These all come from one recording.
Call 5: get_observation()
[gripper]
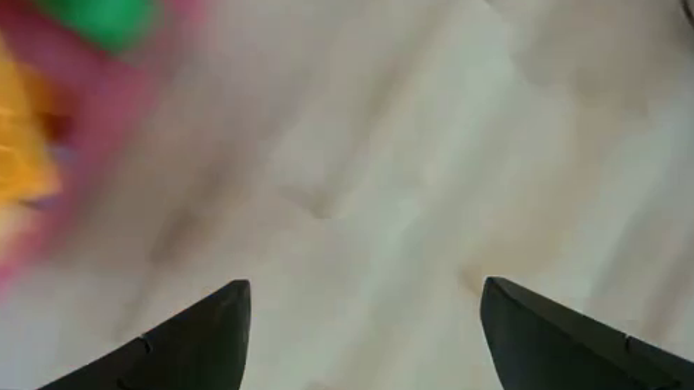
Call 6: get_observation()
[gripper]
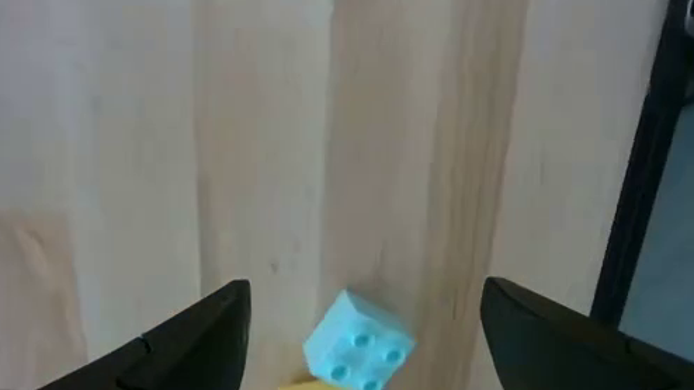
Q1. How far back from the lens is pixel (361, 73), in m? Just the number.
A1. 0.169

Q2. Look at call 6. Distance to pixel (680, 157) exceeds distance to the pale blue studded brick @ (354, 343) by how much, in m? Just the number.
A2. 0.044

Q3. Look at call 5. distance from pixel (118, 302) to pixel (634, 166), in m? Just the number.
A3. 0.319

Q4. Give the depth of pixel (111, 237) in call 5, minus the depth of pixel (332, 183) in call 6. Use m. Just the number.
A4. 0.045

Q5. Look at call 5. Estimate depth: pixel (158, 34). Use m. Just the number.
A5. 0.222

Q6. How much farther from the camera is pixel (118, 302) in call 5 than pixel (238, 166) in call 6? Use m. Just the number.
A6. 0.058

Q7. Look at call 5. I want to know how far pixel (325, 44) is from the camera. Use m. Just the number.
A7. 0.244

